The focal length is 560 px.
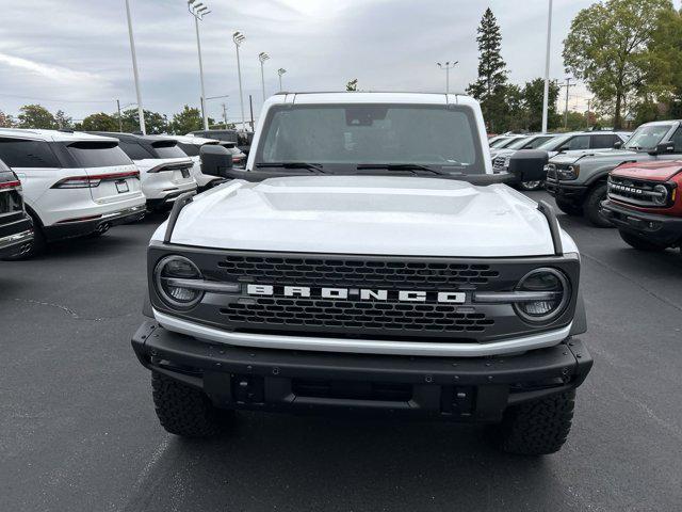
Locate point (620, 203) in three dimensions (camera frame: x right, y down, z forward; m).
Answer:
(3.82, -0.72, 7.63)

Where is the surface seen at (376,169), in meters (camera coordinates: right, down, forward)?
(0.24, -0.58, 3.73)

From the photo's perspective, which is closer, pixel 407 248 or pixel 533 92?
pixel 407 248

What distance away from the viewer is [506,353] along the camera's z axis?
231 centimetres

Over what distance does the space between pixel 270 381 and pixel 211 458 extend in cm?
94

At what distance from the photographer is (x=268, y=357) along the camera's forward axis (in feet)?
7.63

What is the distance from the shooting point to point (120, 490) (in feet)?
8.88

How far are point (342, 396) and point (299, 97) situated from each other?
2634 mm

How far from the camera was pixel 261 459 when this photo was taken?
2953 millimetres

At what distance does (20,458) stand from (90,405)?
0.59 metres

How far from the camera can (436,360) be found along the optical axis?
230 cm

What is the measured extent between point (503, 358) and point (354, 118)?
2.23 m

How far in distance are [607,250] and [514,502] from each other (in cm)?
679

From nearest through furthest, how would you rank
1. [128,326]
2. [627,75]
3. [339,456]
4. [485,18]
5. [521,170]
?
[339,456] < [521,170] < [128,326] < [627,75] < [485,18]

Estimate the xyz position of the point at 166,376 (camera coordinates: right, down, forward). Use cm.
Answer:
(-79, 54, 253)

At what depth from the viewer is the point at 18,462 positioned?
9.68 ft

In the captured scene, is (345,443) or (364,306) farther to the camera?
(345,443)

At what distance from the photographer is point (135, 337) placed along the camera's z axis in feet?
8.30

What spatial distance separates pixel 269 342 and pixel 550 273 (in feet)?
3.93

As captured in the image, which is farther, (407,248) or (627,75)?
(627,75)

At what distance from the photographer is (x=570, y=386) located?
2.37 meters

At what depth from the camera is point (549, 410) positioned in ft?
8.75

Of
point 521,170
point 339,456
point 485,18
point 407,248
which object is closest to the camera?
point 407,248
